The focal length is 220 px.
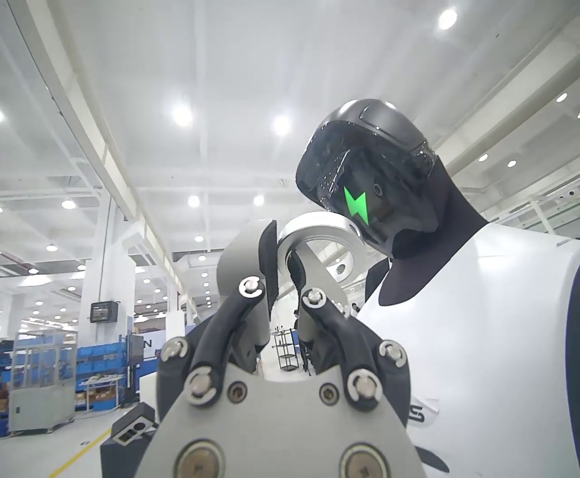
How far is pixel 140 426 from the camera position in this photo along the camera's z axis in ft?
1.11

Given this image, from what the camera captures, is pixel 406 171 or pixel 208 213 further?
pixel 208 213

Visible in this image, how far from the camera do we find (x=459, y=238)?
253 millimetres

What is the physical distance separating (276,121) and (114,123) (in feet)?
11.02

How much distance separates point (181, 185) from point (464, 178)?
25.791 ft

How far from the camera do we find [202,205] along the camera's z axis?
626.8 cm

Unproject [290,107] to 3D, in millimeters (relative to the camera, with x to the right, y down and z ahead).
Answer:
(169, -2855, 4500)

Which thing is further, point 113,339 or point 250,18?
point 113,339

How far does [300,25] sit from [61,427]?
863.6cm

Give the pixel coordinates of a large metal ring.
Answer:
(324, 223)

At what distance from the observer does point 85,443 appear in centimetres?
294.5

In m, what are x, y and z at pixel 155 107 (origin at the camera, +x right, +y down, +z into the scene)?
(-2.521, -2.676, 4.140)

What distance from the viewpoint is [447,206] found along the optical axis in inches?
10.75

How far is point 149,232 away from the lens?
6.50 m

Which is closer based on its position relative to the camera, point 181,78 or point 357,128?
point 357,128

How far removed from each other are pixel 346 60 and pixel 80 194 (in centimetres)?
649.7

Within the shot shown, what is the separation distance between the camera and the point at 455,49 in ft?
12.17

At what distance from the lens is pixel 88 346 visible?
5.11 m
